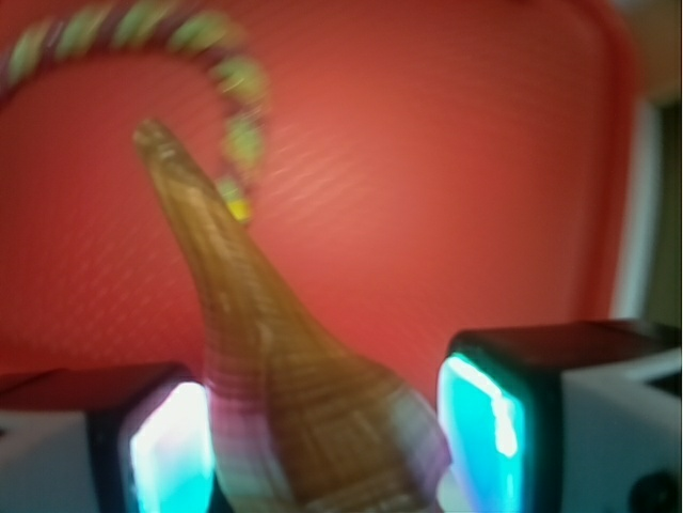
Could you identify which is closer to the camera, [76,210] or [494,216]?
[76,210]

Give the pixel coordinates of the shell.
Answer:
(280, 362)

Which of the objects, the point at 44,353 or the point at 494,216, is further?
the point at 494,216

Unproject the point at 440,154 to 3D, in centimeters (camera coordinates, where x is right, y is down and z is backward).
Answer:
(6.4, -5.9, -19.2)

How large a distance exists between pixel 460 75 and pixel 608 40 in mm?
108

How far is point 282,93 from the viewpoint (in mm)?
178

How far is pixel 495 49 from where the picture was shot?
0.638 ft

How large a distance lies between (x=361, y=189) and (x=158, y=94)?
112 millimetres

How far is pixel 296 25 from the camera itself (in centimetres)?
17.7

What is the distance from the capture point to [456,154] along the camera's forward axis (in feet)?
0.64

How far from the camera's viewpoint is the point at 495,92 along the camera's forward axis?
19.6cm

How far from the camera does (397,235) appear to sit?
19.0cm

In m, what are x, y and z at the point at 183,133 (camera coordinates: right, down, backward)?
(-0.070, -0.064, -0.172)

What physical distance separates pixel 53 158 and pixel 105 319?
0.272 feet

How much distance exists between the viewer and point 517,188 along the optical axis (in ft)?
0.66

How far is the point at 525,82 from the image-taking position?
19.8 cm

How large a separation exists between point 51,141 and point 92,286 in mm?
74
